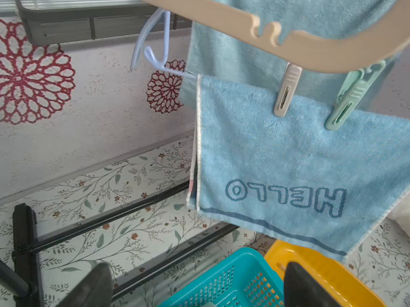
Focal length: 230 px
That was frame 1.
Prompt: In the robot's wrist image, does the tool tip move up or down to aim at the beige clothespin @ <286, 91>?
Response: To aim directly at the beige clothespin @ <286, 91>, the end effector must shift, in its own camera frame, up.

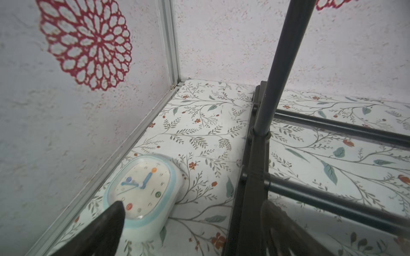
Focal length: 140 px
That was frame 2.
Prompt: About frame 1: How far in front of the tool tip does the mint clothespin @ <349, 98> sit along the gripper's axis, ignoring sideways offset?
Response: Along where the gripper points, the separation between its tips and the mint clothespin @ <349, 98> is 0.160 m.

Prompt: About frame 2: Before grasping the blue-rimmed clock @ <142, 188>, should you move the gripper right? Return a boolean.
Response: False

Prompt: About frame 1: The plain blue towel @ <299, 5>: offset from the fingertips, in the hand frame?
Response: The displacement from the fingertips to the plain blue towel @ <299, 5> in the end-effector frame is 0.129 m to the right, 0.106 m up and 0.283 m forward.

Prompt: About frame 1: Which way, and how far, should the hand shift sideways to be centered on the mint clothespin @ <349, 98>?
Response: Compared with the fingertips, the mint clothespin @ <349, 98> sits off to the side by 0.148 m to the right.

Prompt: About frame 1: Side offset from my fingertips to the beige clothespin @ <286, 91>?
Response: The TCP must translate sideways to align with the beige clothespin @ <286, 91>, by 0.092 m to the right.

